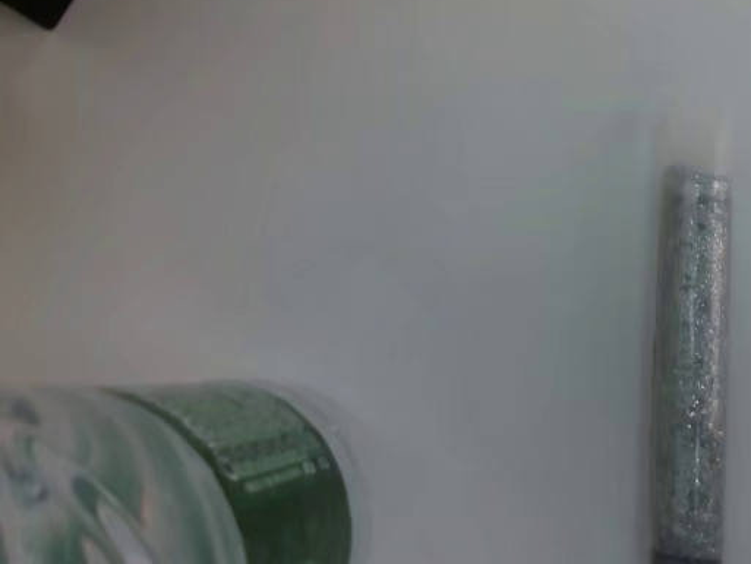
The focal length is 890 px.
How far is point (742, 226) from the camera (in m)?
0.199
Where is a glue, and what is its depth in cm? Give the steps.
Pixel: (691, 361)
Opposite edges: (656, 340), (726, 341)
Size in the image = √((726 - 656)² + (341 - 340)²) = 70 px
Actual size ≈ 1.5 cm
Depth = focal length · actual size / size in the image = 890 · 1.5 / 70 = 19.1 cm
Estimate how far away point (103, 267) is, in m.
0.219
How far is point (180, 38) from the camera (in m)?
0.227
